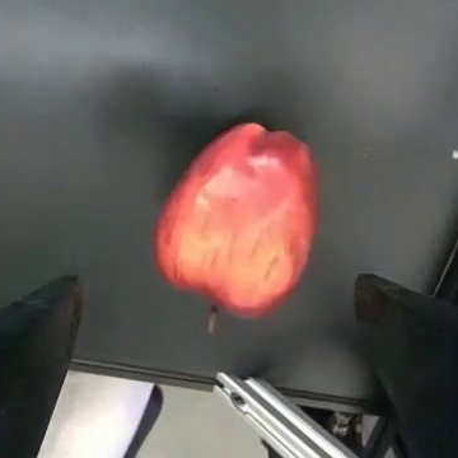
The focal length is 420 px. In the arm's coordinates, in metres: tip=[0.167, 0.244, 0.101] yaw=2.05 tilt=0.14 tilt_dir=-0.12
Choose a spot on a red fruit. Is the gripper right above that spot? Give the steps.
Red fruit: pixel (238, 218)
Going straight down, the gripper lands at: (229, 222)
Offset right in the image ≈ 0.004 m
Offset up in the image ≈ 0.000 m
Image right, in the arm's axes = (cos(yaw), sin(yaw)) = (cos(2.05), sin(2.05)) = (-0.461, 0.887)
Image up, in the arm's axes = (-sin(yaw), cos(yaw)) = (-0.887, -0.461)
Move = offset right × image right + offset up × image up = 0.004 × (-0.461, 0.887) + 0.000 × (-0.887, -0.461) = (-0.002, 0.004) m
Goal = tip + move = (0.167, 0.244) + (-0.002, 0.004) = (0.165, 0.248) m
Distance to move = √((-0.002)² + 0.004²) = 0.004 m
Lined up (within 0.02 m)? 0.004 < 0.02, so yes
